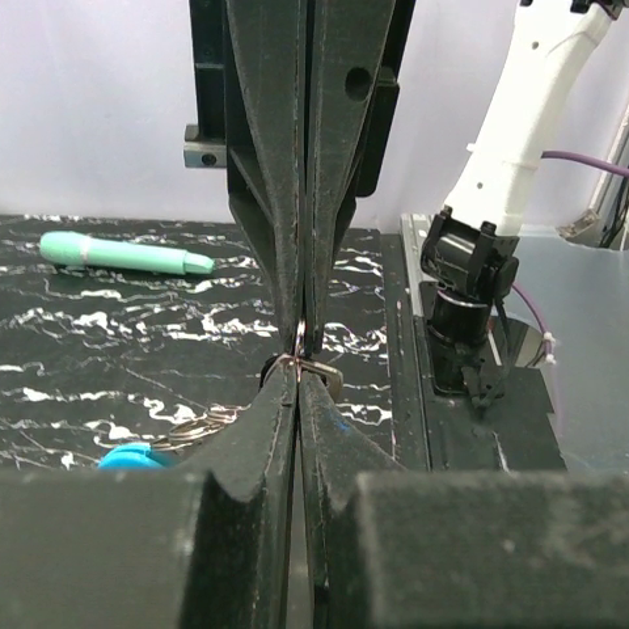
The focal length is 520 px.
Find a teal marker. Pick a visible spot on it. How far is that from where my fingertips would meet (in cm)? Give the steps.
Where the fingertips would meet: pixel (297, 381), depth ≈ 14.9 cm
Teal marker: pixel (60, 248), depth ≈ 68.4 cm
Forward = object depth - fingertip depth = 68.4 - 14.9 = 53.5 cm
Right of the fingertips ≈ -32.3 cm
Down from the fingertips ≈ -11.2 cm
Straight-line distance = √(forward² + right² + down²) = √(53.5² + (-32.3)² + (-11.2)²) = 63.5 cm
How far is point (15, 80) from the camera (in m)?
0.74
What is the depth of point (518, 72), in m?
0.43
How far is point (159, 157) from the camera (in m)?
0.79
